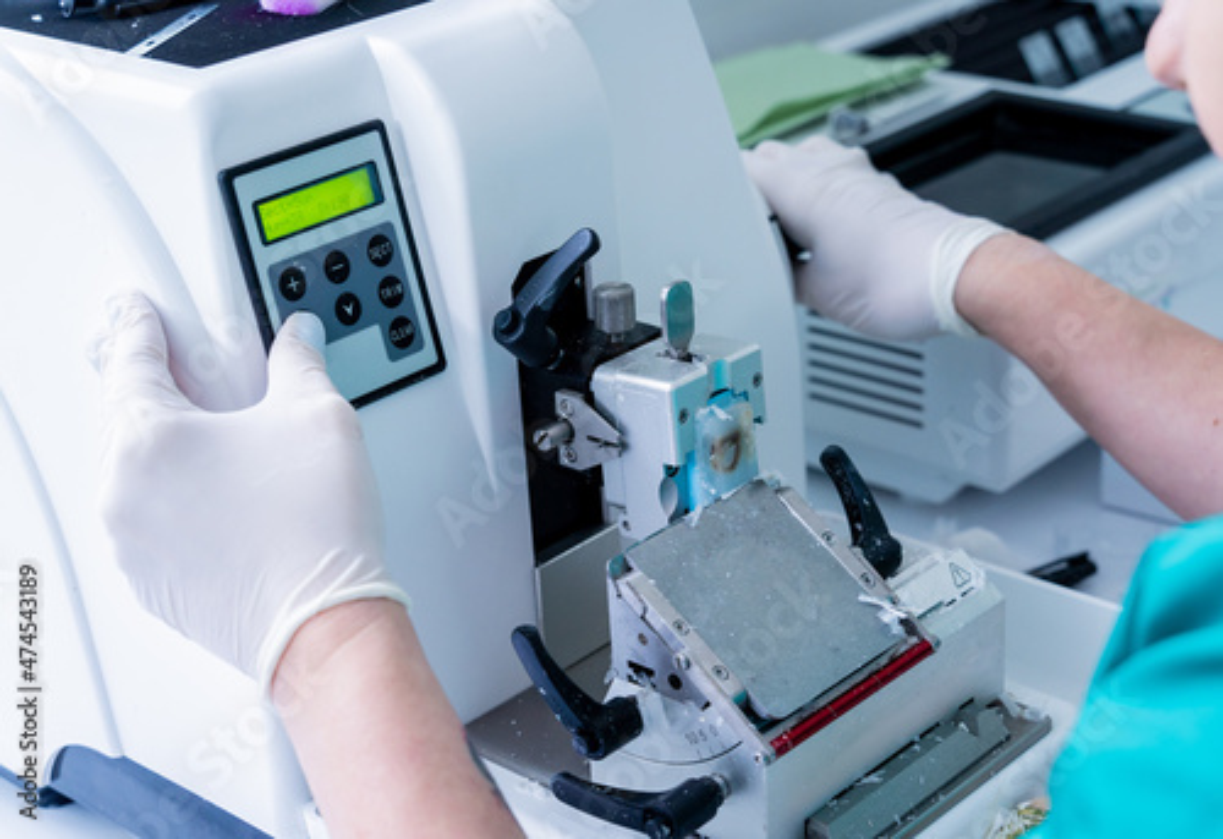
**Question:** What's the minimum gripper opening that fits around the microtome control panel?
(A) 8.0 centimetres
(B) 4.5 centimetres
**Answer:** A

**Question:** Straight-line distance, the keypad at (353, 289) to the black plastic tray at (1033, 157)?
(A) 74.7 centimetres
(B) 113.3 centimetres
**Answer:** A

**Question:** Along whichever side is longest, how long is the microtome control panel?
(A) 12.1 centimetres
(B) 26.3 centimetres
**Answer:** A

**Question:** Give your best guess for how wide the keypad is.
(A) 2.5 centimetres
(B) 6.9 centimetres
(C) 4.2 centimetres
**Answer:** B

